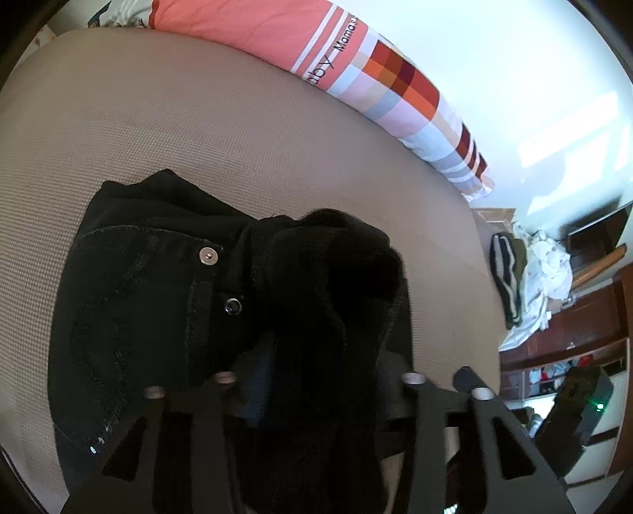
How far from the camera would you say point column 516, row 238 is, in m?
0.683
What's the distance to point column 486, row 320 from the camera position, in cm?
44.6
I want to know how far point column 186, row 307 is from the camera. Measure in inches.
4.5
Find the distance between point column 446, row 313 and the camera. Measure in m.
0.334
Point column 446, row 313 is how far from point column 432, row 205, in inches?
8.6
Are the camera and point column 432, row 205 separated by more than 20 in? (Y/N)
N
